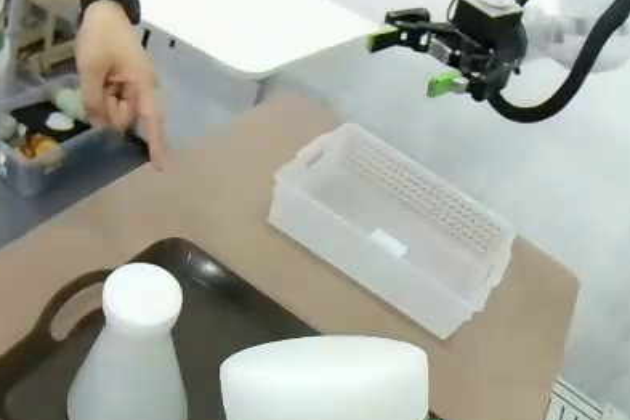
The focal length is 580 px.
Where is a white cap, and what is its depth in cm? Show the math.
Pixel: (141, 297)
Endpoints: (103, 298), (181, 298)
Size in the image = 181 - 103 = 78 px
True size: about 5.2 cm
Depth = focal length * true size / size in the image = 580 * 5.2 / 78 = 38.7 cm
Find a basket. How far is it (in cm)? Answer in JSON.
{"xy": [356, 201], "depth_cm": 81.2}
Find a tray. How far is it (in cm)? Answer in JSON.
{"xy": [228, 315], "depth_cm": 60.2}
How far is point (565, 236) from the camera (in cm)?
159.5
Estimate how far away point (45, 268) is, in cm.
56.6
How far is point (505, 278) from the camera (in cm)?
81.8
